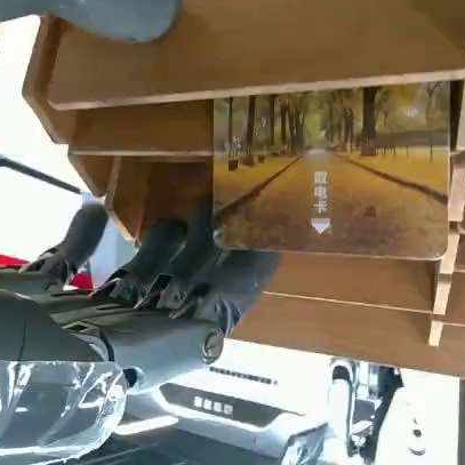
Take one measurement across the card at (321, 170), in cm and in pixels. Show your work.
Actual span ≈ 5.6 cm
Edges: (214, 170), (448, 170)
Span in pixels = 448 - 214 = 234 px
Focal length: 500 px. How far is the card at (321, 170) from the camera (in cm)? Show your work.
Distance = focal length · actual span / span in pixels = 500 · 5.6 / 234 = 12.0 cm
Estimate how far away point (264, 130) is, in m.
0.128
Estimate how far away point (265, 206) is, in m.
0.129
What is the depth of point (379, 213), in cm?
11.7
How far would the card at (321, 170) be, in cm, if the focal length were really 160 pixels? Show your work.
Distance = focal length · actual span / span in pixels = 160 · 5.6 / 234 = 3.8 cm
